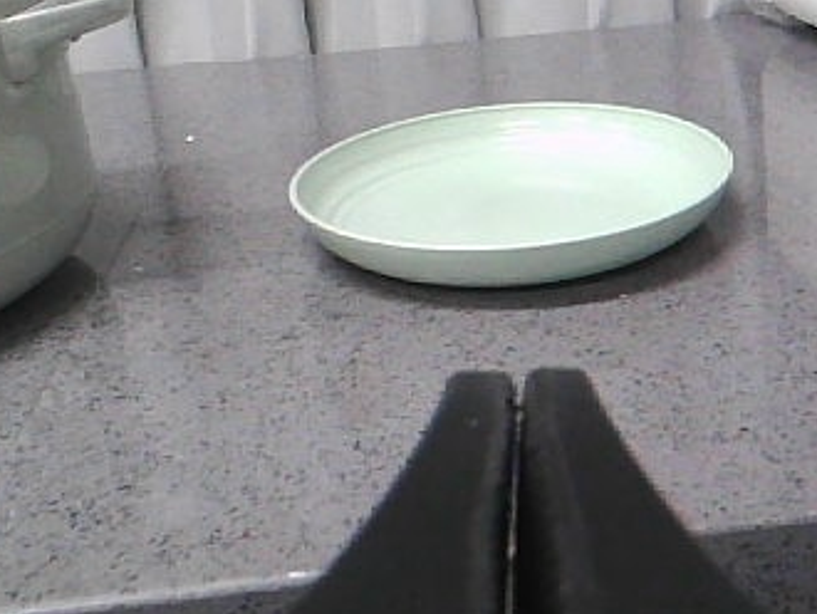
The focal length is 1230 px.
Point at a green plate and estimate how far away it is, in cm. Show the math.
Position in the image: (523, 191)
Edges: (296, 210), (726, 179)
Size in the image = √((726 − 296)² + (210 − 179)²) = 431 px
True size ≈ 18.9 cm
Distance from the camera = focal length × true size / size in the image = 1230 × 18.9 / 431 = 53.9 cm
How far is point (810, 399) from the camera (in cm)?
40.5
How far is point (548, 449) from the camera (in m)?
0.10
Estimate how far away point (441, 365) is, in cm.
44.2
